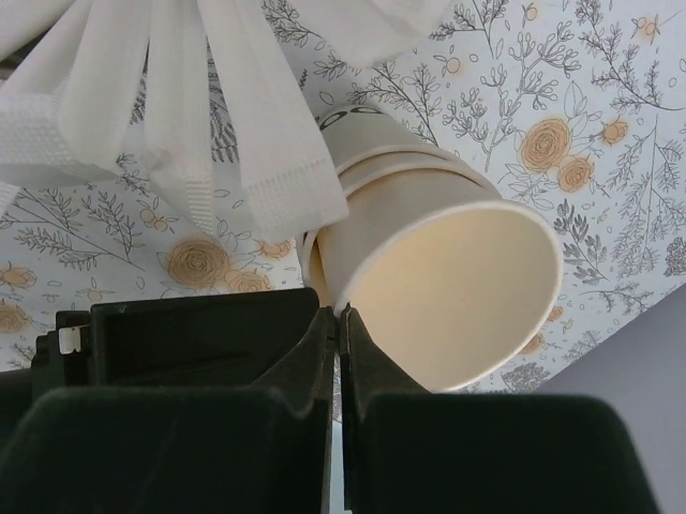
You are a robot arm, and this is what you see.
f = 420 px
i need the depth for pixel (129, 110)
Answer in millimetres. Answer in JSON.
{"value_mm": 76}
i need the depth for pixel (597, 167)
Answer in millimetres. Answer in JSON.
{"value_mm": 323}
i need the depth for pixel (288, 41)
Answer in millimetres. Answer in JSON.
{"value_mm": 237}
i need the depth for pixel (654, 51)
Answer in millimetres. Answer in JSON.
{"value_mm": 282}
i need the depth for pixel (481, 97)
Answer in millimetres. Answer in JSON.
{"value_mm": 277}
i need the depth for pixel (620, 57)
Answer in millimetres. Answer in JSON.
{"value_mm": 279}
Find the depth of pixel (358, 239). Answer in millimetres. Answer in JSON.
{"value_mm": 138}
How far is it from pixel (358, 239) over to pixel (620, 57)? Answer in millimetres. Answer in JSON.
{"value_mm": 263}
